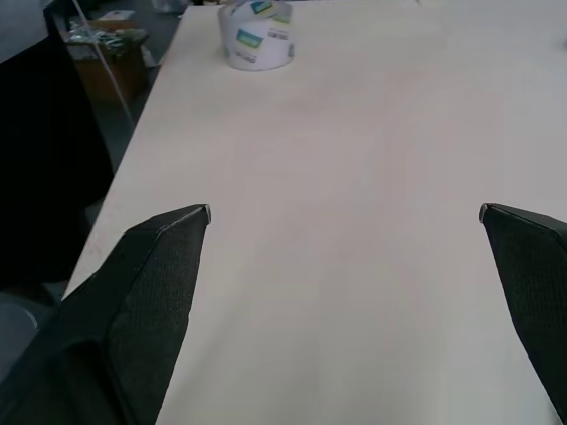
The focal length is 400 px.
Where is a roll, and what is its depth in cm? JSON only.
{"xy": [254, 27], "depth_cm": 44.5}
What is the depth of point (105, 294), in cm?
6.0
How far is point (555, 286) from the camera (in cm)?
7.2
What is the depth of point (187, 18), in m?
0.67
